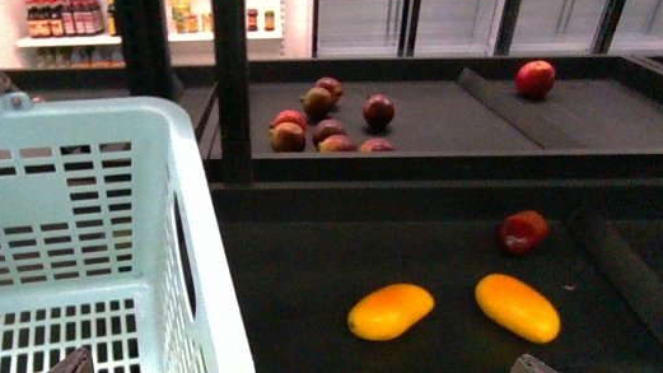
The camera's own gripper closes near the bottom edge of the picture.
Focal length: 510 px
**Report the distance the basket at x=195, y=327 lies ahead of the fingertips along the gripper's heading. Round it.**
16 centimeters.

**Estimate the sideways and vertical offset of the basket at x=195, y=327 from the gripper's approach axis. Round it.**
Left: 5 centimeters; down: 11 centimeters.

